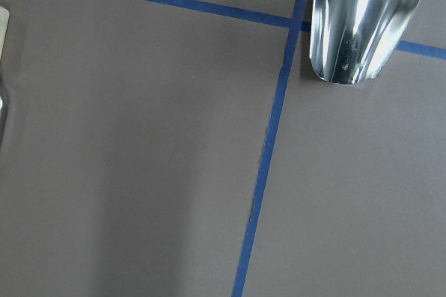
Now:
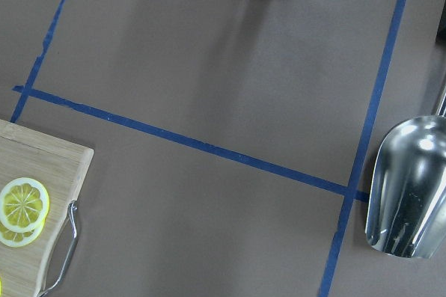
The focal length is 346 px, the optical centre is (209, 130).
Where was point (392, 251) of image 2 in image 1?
[340, 80]
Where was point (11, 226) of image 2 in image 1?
out of view
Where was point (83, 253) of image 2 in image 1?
[15, 123]
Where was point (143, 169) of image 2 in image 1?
[67, 25]
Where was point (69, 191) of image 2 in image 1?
out of view
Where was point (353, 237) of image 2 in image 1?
[300, 71]
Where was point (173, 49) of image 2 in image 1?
out of view
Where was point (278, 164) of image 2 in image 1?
[216, 3]
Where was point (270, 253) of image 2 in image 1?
[214, 98]
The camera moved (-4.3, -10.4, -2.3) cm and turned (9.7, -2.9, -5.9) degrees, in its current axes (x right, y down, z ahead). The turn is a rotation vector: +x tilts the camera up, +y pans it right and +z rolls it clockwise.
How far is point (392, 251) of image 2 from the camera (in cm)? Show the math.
Match in image 1: (340, 80)
Lens distortion: small
With the camera's turn undone = (340, 80) rotated by (-9.7, 2.9, 5.9) degrees = (361, 153)
Disparity in y = 153 − 251 = -98 px
Pixels from centre = 153 − 130 = 23 px
Depth = (focal length × move down − pixels from centre × move ahead) ÷ disparity = (346 × (-10.4) − 23 × (-2.3)) ÷ (-98) = (-3598.4 − (-52.9)) ÷ (-98) = -3545.5 ÷ (-98) = 36.2 cm
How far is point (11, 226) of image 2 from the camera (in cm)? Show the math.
Match in image 1: out of view, so can't triangulate
Estimated depth ≈ 37.9 cm
